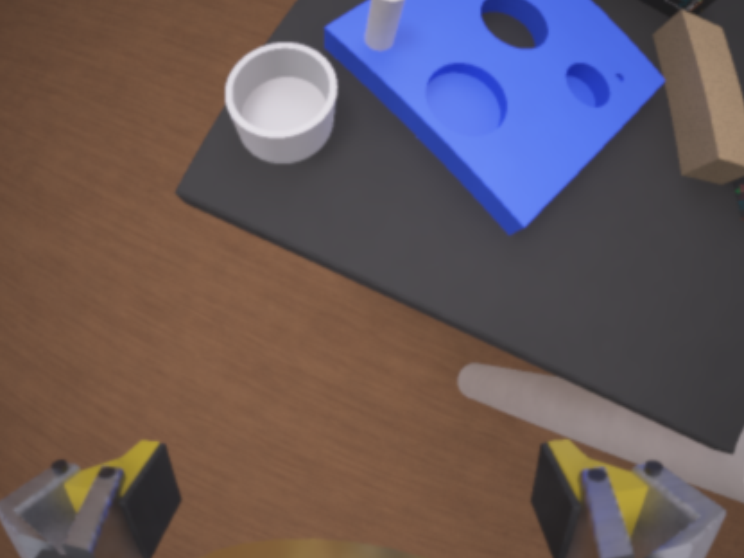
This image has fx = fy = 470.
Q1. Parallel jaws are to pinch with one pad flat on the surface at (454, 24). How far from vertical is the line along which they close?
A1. 0 degrees

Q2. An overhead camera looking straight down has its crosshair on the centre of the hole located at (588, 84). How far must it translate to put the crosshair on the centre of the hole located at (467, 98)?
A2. 9.7 cm

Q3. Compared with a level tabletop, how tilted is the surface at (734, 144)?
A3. 0 degrees

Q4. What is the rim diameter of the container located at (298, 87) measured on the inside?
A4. 5.5 cm

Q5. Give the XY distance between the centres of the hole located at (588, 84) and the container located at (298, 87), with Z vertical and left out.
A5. 20.9 cm

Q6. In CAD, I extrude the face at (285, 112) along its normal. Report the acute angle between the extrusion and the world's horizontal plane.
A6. 90 degrees

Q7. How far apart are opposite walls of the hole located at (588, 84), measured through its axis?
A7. 3.7 cm

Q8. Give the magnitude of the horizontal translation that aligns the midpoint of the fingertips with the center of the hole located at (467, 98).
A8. 19.9 cm

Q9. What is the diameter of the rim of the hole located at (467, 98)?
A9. 5.4 cm

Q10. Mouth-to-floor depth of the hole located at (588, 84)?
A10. 2.1 cm

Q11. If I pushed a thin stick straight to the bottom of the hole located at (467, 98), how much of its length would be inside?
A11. 1.3 cm

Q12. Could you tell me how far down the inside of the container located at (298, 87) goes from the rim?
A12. 3.3 cm

